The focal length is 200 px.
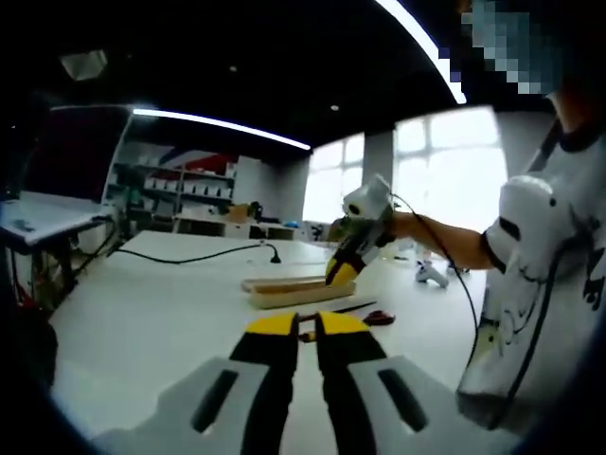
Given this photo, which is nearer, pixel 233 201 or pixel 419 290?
pixel 419 290

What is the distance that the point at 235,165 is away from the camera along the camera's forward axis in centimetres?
488.5

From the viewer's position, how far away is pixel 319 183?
4.25 metres

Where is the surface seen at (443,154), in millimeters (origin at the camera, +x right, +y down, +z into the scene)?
(1840, -953, 2093)

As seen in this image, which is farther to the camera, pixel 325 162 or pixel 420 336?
pixel 325 162

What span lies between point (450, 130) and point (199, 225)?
4536 mm

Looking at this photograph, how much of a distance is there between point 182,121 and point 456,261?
17.941 ft

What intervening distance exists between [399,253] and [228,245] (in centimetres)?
106.4

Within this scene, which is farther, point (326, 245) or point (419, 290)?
point (326, 245)

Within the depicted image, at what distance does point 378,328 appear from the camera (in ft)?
0.86

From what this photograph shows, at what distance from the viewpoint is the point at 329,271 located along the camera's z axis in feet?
1.08

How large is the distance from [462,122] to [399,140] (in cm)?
111.8

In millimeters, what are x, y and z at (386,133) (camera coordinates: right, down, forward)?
(1306, -1521, 2830)

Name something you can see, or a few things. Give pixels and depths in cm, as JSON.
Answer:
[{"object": "case", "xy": [298, 293], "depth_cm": 33.4}]

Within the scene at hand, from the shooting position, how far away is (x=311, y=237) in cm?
354.7

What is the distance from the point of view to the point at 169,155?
12.715ft

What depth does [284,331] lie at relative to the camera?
87 millimetres

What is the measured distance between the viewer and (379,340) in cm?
22.7
